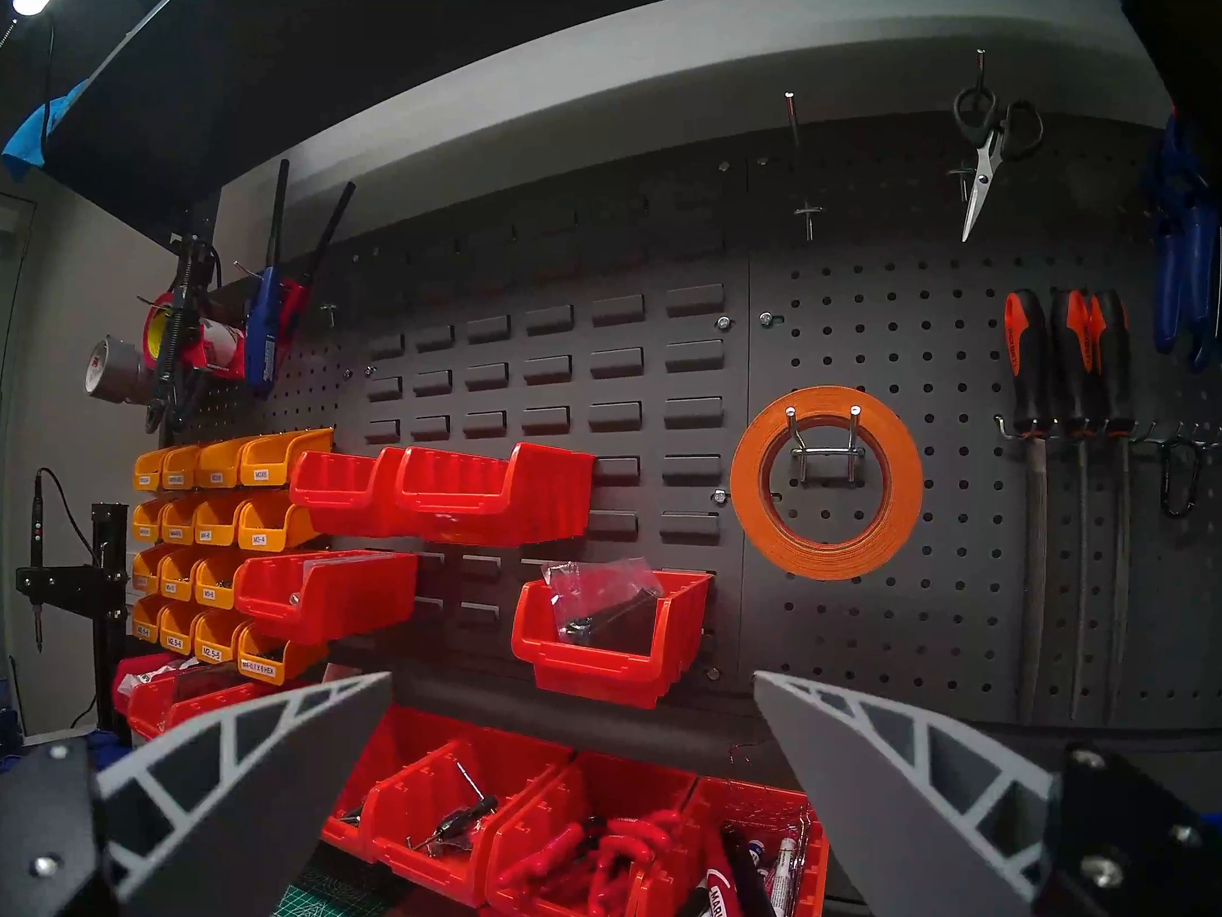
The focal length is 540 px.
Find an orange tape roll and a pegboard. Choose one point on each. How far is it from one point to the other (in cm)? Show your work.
Orange tape roll: at (824, 406), depth ≈ 31.7 cm
Pegboard: at (556, 310), depth ≈ 52.8 cm
Gap in the image plane ≈ 22.2 cm
Depth gap = 52.8 - 31.7 = 21.1 cm
Straight-line distance = √(gap in the image plane² + depth gap²) = √(22.2² + 21.1²) = 30.6 cm
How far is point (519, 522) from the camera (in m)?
0.389
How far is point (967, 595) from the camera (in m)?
0.378
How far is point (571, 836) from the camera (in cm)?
36.7
